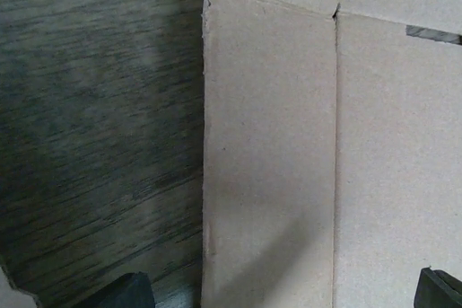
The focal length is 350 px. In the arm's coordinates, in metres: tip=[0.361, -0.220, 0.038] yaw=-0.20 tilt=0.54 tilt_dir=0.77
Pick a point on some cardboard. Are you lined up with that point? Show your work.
Cardboard: at (389, 117)
Going straight down, the gripper lands at: (258, 264)
Gap right in the picture ≈ 0.053 m
Gap up in the picture ≈ 0.054 m
Picture right, in the arm's axes = (cos(yaw), sin(yaw)) = (cos(-0.20), sin(-0.20)) = (0.980, -0.199)
Picture up, in the arm's axes = (-sin(yaw), cos(yaw)) = (0.199, 0.980)
Move = gap right × picture right + gap up × picture up = 0.053 × (0.980, -0.199) + 0.054 × (0.199, 0.980) = (0.063, 0.042) m
Target = tip + move = (0.361, -0.220) + (0.063, 0.042) = (0.424, -0.178) m
Distance to move = √(0.063² + 0.042²) = 0.076 m
Lined up (within 0.02 m)? 0.076 ≥ 0.02, so no
